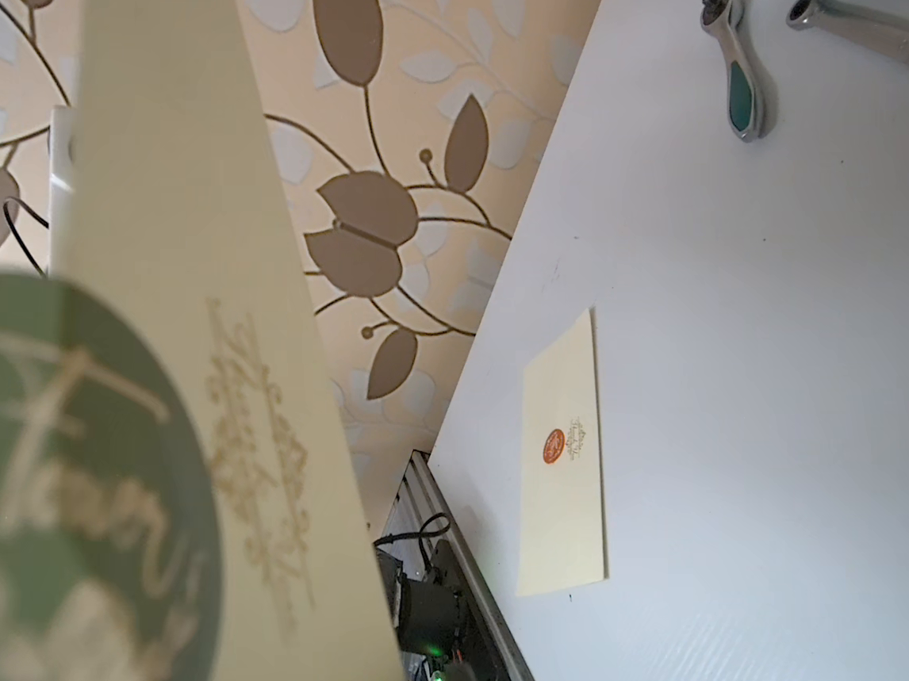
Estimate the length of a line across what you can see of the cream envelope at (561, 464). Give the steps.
Actual size: about 21.3 cm
Opposite edges: (561, 336), (561, 588)
Size in the image = 588 - 336 = 252 px
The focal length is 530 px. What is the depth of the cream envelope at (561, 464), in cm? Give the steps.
Depth = focal length * actual size / size in the image = 530 * 21.3 / 252 = 44.8 cm
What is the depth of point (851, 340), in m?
0.251
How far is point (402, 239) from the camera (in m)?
0.733
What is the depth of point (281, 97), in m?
0.654
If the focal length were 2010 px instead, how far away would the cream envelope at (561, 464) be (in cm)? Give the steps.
Depth = focal length * actual size / size in the image = 2010 * 21.3 / 252 = 169.9 cm
